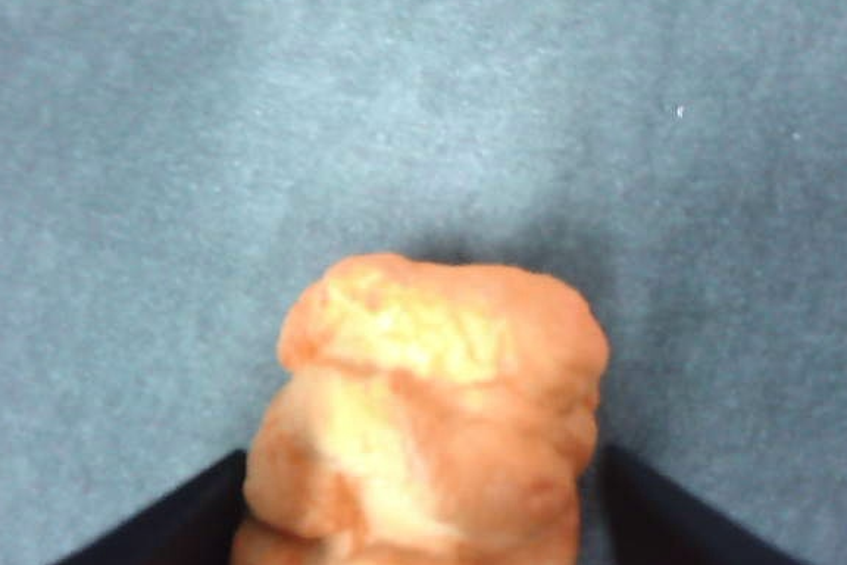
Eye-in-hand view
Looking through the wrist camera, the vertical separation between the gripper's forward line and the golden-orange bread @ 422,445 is 2.0 cm up.
